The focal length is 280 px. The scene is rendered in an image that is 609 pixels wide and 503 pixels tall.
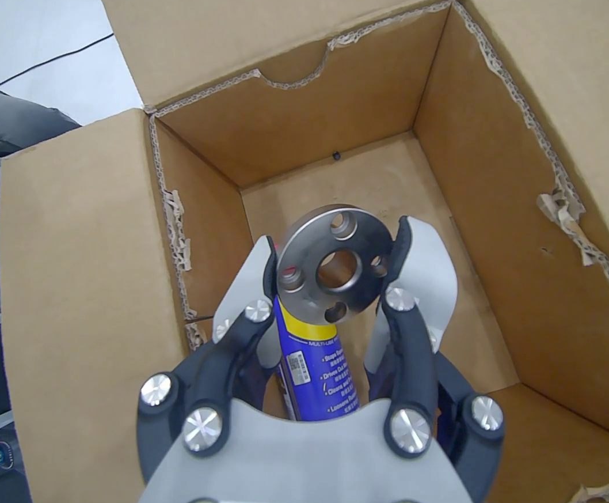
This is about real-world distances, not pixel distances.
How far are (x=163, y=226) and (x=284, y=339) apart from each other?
13.3cm

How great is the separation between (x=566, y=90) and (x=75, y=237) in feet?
1.00

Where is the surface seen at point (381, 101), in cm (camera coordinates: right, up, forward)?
(7.1, 14.1, 24.4)

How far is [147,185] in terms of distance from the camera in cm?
17.7

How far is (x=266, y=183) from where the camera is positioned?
0.33 metres

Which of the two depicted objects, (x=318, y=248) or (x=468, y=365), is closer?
(x=318, y=248)

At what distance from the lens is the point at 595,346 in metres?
0.14

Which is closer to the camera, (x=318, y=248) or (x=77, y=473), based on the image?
(x=318, y=248)

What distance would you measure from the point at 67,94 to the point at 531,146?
152.6cm

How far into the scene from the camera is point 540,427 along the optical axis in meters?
0.18

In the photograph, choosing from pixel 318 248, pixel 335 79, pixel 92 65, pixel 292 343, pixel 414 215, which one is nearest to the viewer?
pixel 318 248

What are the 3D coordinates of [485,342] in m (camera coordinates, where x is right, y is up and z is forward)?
(0.182, -0.092, 0.263)

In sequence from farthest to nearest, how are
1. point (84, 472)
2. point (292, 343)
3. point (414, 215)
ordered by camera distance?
point (414, 215) > point (292, 343) > point (84, 472)

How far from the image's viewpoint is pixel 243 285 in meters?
0.10

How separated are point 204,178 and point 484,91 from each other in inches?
8.99

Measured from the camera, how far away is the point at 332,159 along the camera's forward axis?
31.8cm

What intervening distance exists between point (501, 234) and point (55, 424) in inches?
12.91

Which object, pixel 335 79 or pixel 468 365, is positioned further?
pixel 468 365

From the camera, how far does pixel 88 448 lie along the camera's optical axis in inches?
6.02

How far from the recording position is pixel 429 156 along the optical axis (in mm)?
292

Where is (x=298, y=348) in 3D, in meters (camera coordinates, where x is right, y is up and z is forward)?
(-0.006, -0.082, 0.236)

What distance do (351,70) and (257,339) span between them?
0.676 feet

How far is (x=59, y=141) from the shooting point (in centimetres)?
18.7
